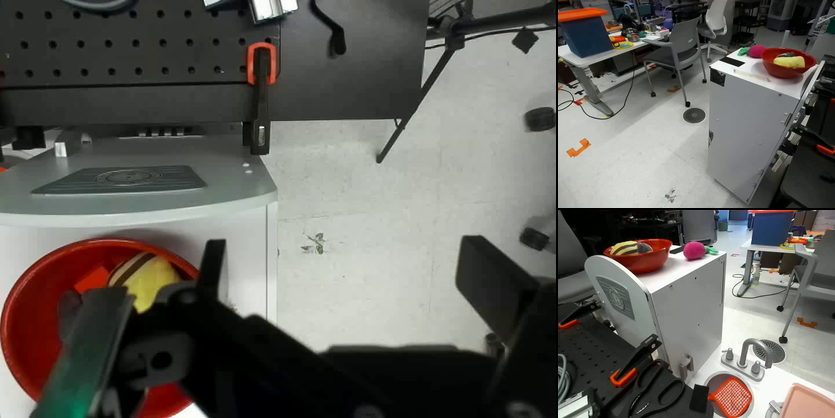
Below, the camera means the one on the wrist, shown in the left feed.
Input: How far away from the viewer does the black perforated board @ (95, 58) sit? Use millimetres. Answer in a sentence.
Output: Looking through the camera, the black perforated board @ (95, 58) is about 402 mm away.
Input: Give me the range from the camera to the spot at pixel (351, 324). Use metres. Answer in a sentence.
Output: Measured from the camera, the spot at pixel (351, 324) is 1.368 m away.
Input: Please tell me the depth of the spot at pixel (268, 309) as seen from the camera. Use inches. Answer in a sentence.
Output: In camera coordinates, the spot at pixel (268, 309) has a depth of 14.6 in.
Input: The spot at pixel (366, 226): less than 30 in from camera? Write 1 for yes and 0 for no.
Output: 0
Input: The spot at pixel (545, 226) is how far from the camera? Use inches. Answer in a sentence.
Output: The distance between the lens and the spot at pixel (545, 226) is 52.9 in.
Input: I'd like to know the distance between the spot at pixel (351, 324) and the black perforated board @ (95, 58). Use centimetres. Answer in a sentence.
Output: The distance separating the spot at pixel (351, 324) and the black perforated board @ (95, 58) is roughly 116.9 cm.
